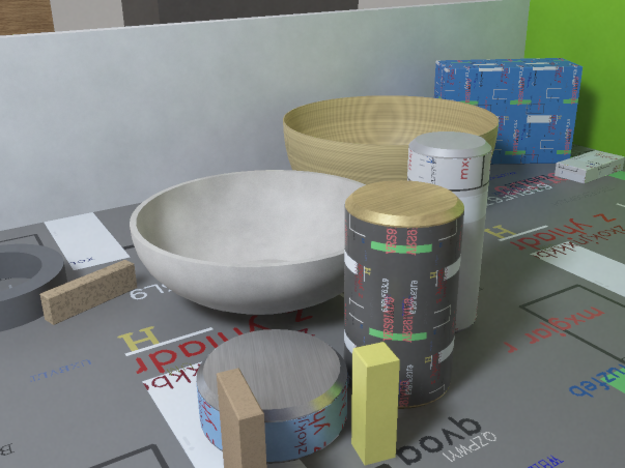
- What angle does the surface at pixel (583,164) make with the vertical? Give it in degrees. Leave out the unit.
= 89
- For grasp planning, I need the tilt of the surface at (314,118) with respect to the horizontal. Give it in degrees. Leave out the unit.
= 85
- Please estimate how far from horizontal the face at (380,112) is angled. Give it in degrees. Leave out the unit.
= 84
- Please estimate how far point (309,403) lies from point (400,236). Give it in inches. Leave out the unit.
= 3.9
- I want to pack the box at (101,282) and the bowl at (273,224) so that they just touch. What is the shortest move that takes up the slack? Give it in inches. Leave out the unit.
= 0.8
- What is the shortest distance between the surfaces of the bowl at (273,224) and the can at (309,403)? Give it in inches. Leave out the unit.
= 0.9
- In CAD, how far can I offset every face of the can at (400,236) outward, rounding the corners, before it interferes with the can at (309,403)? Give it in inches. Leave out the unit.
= 0.3
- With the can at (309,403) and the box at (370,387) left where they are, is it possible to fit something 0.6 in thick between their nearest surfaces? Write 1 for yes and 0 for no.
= 0
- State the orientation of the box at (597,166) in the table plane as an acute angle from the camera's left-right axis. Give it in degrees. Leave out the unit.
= 38
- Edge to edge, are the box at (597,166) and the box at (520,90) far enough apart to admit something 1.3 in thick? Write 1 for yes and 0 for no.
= 0
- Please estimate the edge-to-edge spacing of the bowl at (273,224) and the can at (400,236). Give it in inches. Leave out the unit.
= 0.7
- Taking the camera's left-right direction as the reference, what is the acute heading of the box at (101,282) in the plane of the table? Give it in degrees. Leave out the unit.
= 50
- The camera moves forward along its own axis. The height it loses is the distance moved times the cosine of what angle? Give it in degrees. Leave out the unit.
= 67
